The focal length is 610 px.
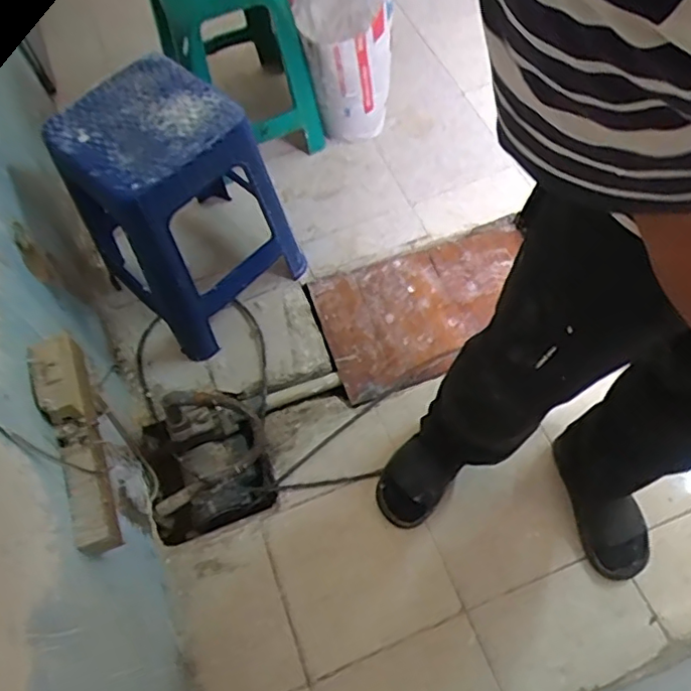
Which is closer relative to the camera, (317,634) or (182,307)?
(317,634)

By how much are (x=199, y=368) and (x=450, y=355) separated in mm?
543

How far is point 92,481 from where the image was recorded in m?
0.848

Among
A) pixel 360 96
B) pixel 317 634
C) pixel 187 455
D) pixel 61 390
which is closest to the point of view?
pixel 61 390

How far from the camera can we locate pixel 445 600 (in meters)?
1.094

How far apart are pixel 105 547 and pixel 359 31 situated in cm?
120.5

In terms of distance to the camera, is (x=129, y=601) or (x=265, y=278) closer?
(x=129, y=601)

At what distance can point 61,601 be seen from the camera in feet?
2.322

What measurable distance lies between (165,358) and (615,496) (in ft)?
3.019

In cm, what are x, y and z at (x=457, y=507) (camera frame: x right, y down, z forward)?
(21.3, 30.7, 115.4)

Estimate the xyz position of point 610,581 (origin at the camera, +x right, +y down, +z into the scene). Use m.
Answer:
(0.474, 0.422, 1.088)

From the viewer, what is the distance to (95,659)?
0.734 m

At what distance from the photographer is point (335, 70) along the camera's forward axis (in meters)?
1.437

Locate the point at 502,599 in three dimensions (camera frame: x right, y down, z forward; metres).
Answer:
(0.282, 0.458, 1.095)

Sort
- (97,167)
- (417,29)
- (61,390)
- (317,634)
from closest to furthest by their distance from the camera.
(61,390), (97,167), (317,634), (417,29)

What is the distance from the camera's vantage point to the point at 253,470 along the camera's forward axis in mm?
1193

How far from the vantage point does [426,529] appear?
1.137m

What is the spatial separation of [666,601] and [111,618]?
91.4 cm

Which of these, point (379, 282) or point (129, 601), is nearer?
point (129, 601)

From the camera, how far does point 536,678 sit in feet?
3.385

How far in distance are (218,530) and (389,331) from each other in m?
0.558

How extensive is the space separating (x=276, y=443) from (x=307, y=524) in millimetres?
174

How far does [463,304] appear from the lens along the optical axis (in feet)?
4.644
